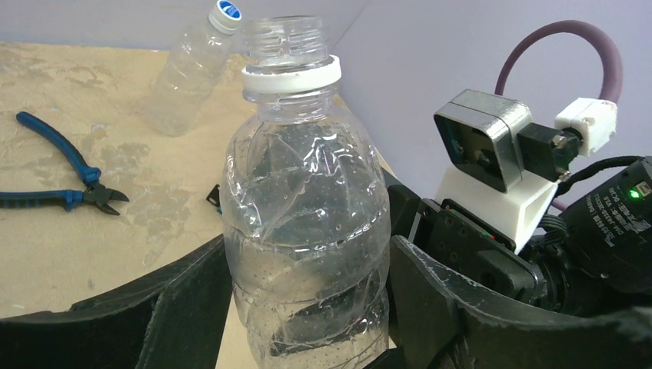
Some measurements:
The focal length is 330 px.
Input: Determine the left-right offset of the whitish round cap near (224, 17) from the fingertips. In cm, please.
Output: 10.9 left
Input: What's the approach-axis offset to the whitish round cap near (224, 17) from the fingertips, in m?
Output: 0.299
